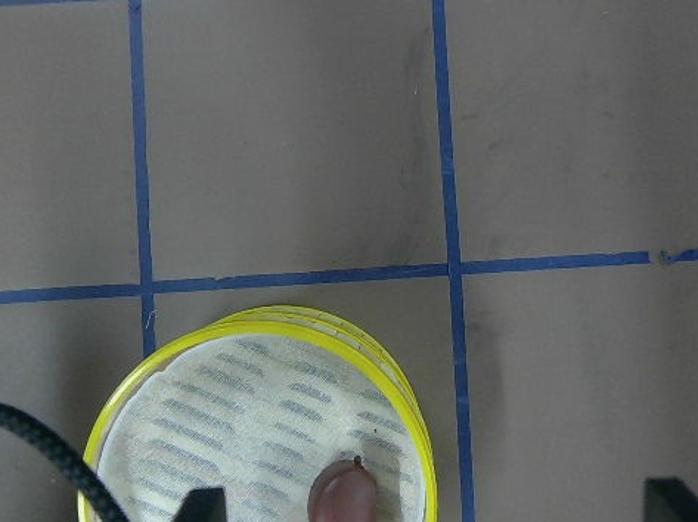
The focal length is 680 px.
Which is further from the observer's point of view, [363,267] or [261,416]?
[363,267]

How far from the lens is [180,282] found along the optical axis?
55.1cm

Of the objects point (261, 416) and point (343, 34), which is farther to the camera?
point (343, 34)

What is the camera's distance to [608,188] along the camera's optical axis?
1.744 feet

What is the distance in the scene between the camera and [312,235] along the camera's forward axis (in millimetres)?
545

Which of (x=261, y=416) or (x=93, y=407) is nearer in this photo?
(x=261, y=416)

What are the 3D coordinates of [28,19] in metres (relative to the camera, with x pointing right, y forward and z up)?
(-0.257, 0.556, 0.194)

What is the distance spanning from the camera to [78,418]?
555 millimetres

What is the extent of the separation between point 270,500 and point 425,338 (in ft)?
0.56

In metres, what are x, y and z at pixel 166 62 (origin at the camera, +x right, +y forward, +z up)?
(-0.146, 0.550, 0.159)

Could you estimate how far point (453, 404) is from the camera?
539 millimetres

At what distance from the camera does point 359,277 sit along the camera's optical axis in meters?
0.54

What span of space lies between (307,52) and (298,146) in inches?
3.00

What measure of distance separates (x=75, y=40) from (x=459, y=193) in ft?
1.09

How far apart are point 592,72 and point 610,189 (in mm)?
94

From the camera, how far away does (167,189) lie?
551 mm

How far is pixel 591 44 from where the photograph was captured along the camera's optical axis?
53.2 cm

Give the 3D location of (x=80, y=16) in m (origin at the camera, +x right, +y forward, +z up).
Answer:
(-0.215, 0.554, 0.196)

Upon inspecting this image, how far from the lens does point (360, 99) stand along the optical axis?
0.54 meters

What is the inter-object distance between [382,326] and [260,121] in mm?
190

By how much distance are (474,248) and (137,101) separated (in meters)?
0.29
